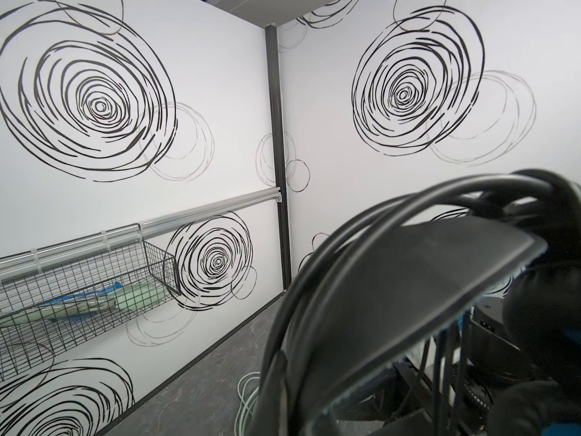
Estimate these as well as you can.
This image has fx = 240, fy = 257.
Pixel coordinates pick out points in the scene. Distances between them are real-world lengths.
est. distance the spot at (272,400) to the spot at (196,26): 83 cm
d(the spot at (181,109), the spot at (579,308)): 76 cm
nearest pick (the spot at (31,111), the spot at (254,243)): the spot at (31,111)
